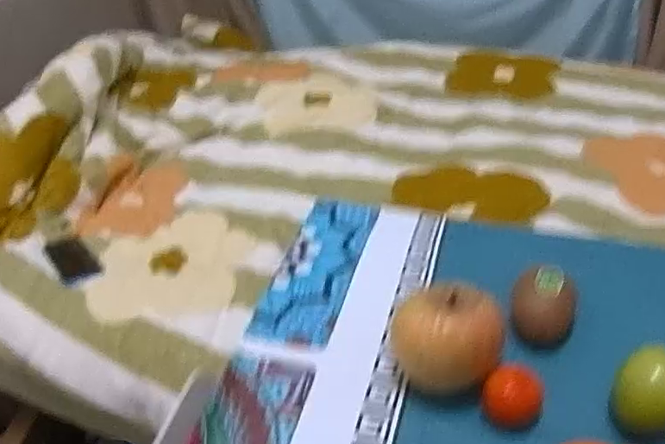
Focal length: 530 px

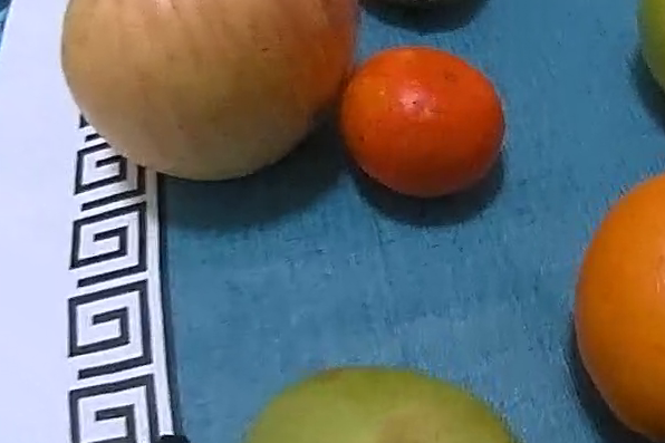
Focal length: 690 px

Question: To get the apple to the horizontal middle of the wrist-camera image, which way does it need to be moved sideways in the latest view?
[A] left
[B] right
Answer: B

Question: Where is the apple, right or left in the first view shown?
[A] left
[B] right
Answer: B

